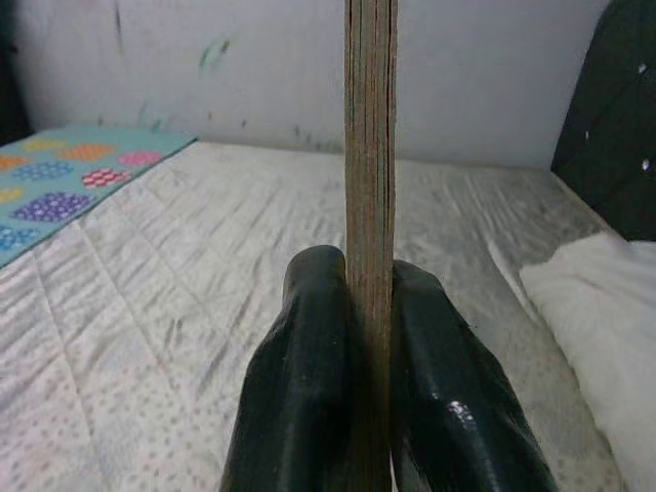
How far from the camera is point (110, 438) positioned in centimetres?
47.2

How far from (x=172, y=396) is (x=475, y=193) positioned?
0.947 m

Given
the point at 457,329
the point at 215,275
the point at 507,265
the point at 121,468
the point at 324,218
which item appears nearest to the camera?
the point at 457,329

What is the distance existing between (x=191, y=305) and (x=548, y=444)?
54.4 cm

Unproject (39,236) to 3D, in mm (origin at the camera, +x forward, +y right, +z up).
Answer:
(853, -602, 21)

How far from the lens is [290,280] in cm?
8.8

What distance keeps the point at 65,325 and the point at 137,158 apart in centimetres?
76.5

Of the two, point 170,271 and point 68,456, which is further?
point 170,271

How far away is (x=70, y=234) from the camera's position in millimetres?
868

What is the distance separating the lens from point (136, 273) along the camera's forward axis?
0.755 metres

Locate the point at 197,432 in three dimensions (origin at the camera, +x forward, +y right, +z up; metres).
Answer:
(0.483, -0.157, -0.216)

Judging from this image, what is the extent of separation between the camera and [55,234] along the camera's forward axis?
86.7 cm

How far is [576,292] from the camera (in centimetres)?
60.3

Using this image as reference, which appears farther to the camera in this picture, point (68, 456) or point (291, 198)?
point (291, 198)

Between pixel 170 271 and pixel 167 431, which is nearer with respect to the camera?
pixel 167 431

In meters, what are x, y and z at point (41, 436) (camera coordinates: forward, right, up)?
(0.471, -0.329, -0.215)

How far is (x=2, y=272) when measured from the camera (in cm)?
74.2

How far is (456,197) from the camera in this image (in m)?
1.144

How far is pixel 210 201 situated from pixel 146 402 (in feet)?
2.003

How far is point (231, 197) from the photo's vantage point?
1.063 metres

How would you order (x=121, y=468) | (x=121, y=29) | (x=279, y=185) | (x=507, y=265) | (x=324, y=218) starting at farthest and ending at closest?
1. (x=121, y=29)
2. (x=279, y=185)
3. (x=324, y=218)
4. (x=507, y=265)
5. (x=121, y=468)

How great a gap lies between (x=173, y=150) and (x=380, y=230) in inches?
55.07

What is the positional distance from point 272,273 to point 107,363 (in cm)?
30.7
